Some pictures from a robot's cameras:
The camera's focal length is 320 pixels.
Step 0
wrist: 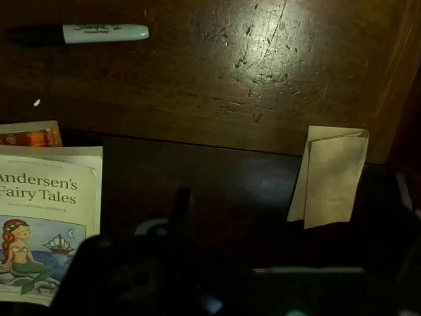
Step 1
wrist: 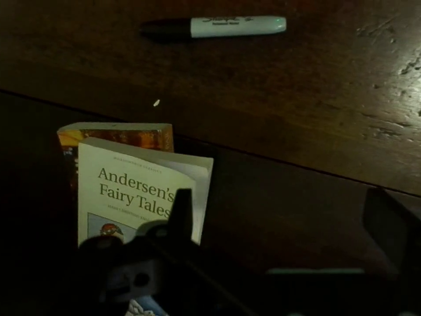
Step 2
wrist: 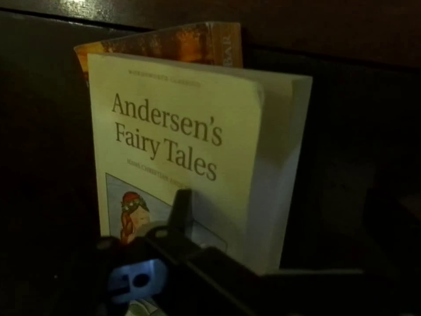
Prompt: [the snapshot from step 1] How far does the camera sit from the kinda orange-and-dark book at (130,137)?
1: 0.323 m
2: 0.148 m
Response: 1: 0.323 m

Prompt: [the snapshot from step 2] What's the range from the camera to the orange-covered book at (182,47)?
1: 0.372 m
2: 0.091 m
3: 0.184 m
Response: 3: 0.184 m

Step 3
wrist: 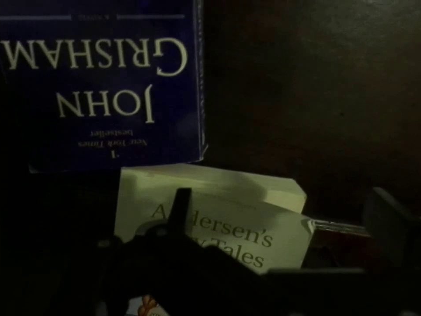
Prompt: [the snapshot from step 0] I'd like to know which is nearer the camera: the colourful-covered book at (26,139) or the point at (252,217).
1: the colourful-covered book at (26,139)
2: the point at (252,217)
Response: 1: the colourful-covered book at (26,139)

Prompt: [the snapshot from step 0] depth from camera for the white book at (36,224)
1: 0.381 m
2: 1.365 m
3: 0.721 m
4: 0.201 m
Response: 1: 0.381 m

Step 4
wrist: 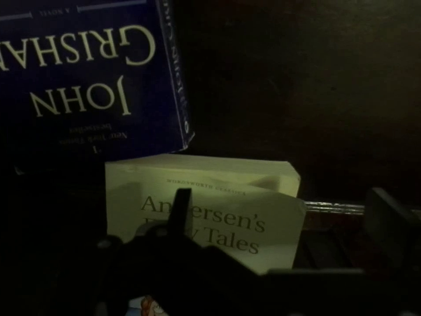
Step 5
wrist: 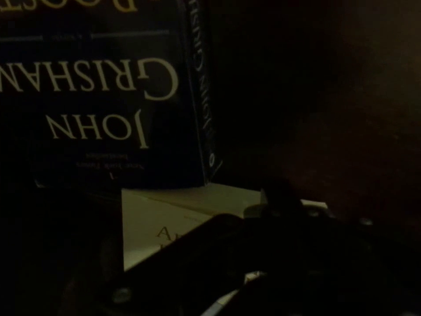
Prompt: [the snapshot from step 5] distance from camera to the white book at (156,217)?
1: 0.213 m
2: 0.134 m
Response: 1: 0.213 m

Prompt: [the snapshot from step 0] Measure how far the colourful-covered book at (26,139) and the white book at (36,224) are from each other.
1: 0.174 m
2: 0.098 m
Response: 2: 0.098 m

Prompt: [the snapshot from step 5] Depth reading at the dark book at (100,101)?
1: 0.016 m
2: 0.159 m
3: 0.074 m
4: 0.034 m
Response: 2: 0.159 m

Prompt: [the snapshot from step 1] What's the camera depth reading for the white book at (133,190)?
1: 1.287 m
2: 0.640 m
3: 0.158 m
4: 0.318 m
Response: 4: 0.318 m

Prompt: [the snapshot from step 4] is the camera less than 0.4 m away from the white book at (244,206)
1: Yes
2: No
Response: 1: Yes

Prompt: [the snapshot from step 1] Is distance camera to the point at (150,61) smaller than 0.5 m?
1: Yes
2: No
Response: 1: Yes

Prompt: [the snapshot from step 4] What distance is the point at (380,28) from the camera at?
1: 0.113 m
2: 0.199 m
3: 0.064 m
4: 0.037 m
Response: 2: 0.199 m

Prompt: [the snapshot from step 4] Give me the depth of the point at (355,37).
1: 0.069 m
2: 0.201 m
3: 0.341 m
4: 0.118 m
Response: 2: 0.201 m

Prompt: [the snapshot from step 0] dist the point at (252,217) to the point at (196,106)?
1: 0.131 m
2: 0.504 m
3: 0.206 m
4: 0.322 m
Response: 3: 0.206 m

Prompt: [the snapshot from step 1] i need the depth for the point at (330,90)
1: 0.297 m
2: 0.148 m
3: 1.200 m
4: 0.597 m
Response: 1: 0.297 m

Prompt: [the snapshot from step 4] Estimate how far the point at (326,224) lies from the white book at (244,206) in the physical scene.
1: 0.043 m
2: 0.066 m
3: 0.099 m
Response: 3: 0.099 m

